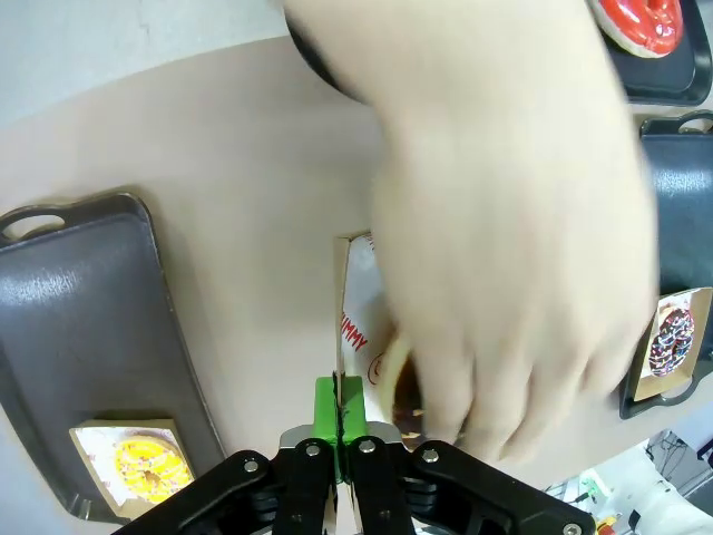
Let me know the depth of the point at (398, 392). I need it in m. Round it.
Approximately 0.16m.

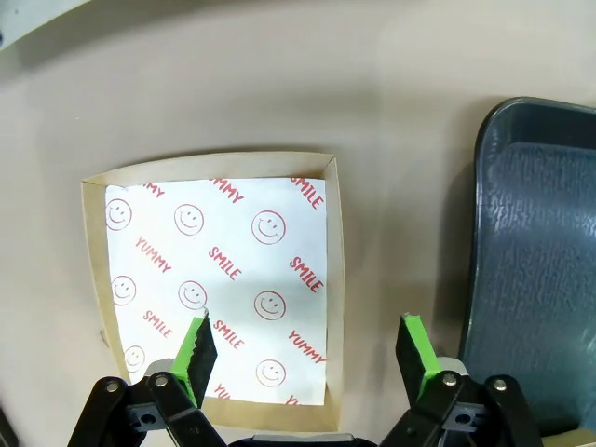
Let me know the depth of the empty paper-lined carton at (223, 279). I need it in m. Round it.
Approximately 0.17m.

